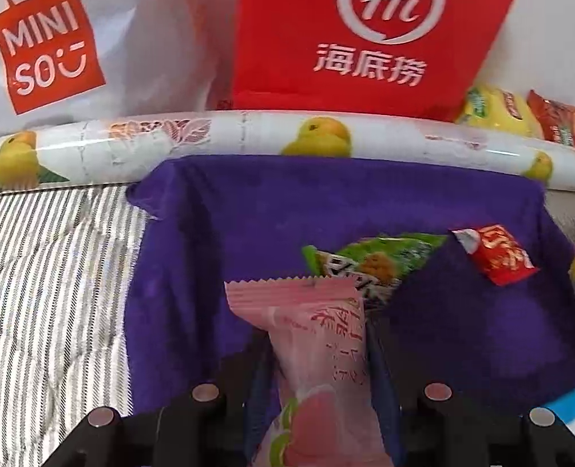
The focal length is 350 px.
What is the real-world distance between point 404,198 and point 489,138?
0.112 metres

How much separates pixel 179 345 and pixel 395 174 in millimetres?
204

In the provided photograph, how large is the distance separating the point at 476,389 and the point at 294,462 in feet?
0.520

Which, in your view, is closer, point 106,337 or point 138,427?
point 138,427

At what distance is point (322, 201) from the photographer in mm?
265

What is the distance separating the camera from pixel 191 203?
228 mm

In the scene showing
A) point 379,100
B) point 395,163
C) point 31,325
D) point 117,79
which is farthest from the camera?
point 379,100

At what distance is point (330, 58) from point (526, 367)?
0.936 feet

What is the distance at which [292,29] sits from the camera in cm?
23.6

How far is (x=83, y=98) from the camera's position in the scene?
218mm

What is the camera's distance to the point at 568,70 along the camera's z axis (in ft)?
1.231

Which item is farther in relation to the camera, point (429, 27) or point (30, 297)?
point (429, 27)

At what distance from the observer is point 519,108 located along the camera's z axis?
0.367 meters

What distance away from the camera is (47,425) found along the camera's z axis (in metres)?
0.151

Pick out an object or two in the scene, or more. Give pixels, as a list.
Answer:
- white plastic bag (40, 11)

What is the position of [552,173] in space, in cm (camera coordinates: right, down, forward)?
(29.0, -6.8, 30.3)

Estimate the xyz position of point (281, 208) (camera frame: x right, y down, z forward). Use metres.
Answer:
(-0.005, -0.018, 0.258)

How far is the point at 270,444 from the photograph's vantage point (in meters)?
0.096
